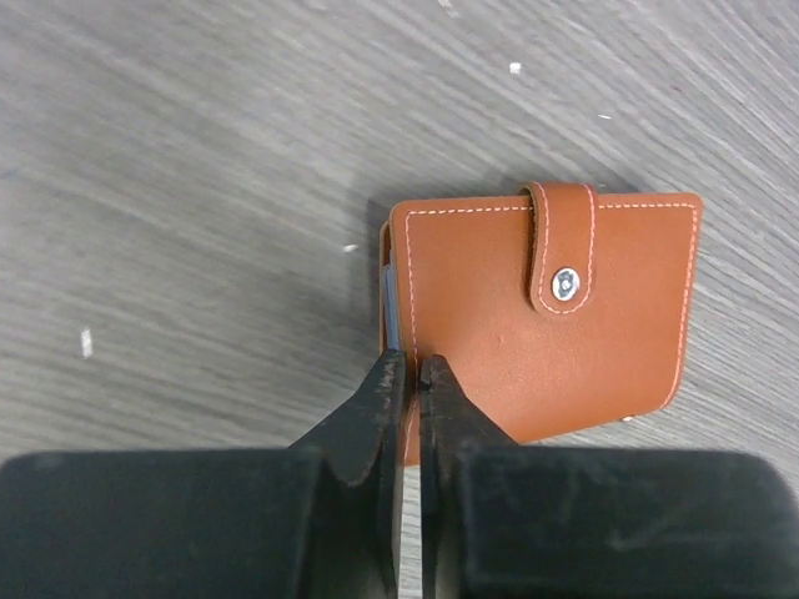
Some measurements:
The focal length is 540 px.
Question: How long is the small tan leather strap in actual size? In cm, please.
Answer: 3.7 cm

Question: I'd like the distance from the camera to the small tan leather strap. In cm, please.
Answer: 14.7 cm

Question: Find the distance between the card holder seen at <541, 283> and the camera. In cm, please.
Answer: 15.1 cm

